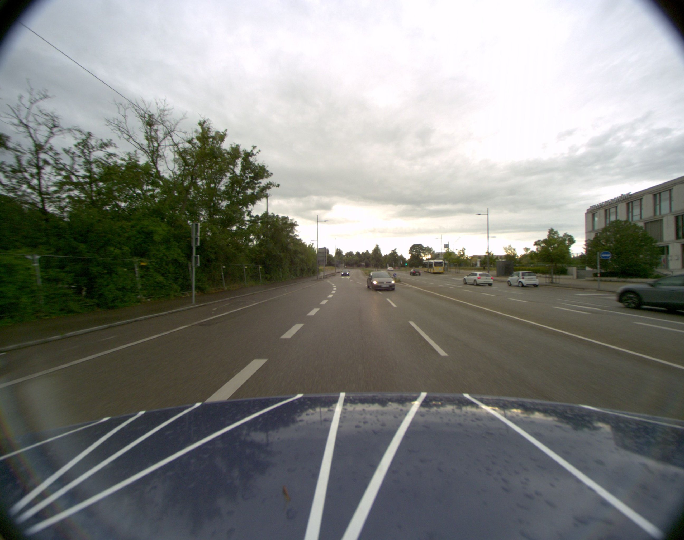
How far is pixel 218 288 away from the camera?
18413mm

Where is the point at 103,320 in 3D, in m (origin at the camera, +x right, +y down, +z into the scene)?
(-7.84, 1.57, 7.87)

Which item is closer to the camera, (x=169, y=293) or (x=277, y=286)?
(x=169, y=293)

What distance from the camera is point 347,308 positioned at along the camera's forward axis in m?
10.5

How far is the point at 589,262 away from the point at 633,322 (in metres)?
29.8

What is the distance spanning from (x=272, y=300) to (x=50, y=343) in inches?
344

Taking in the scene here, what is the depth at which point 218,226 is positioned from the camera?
57.8 feet

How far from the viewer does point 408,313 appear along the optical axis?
9.02 metres

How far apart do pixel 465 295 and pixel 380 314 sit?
860 cm

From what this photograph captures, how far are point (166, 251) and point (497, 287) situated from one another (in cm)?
2727

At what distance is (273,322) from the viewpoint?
8128 millimetres

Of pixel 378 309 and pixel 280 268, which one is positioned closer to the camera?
pixel 378 309

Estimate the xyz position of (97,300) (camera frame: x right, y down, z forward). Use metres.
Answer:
(-9.47, 1.09, 9.24)

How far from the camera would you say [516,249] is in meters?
50.3

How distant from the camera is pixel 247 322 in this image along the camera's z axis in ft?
27.2

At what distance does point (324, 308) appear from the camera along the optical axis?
10.7 meters

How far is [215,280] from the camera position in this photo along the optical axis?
1837 centimetres

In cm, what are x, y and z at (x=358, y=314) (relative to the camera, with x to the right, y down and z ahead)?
(57, 158, 918)

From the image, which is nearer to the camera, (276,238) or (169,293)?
(169,293)

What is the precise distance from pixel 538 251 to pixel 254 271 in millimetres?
31013

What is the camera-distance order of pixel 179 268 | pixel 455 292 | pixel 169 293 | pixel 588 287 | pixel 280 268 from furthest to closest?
pixel 280 268 → pixel 588 287 → pixel 455 292 → pixel 179 268 → pixel 169 293

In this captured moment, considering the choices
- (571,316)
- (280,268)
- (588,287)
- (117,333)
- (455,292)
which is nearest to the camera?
(117,333)

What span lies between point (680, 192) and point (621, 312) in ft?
142
